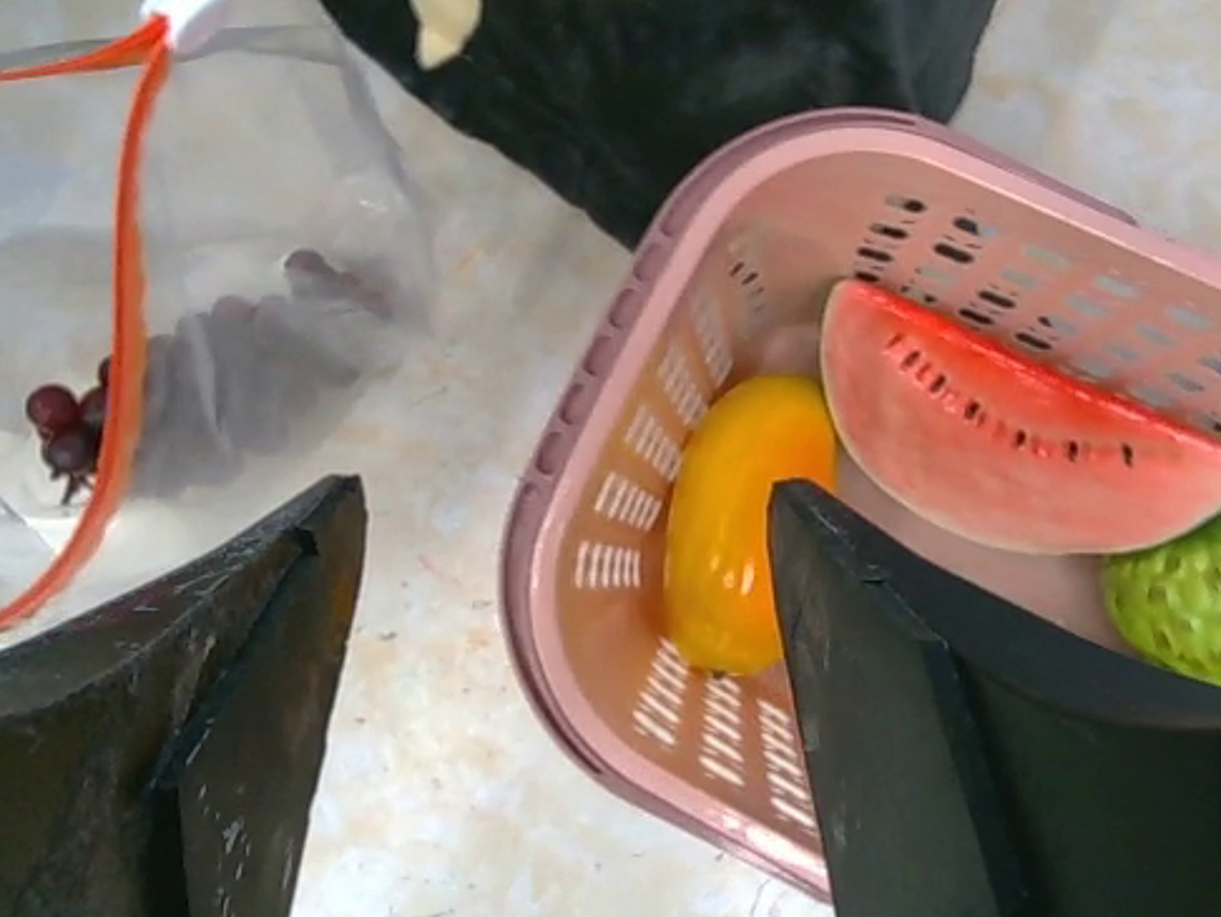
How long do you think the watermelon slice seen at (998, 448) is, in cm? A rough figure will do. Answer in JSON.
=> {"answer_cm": 14}
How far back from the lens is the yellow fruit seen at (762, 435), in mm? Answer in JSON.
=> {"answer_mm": 376}
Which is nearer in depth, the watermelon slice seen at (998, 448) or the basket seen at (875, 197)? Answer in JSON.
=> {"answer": "basket"}
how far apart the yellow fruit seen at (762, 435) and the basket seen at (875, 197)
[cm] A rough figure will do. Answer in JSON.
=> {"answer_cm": 11}
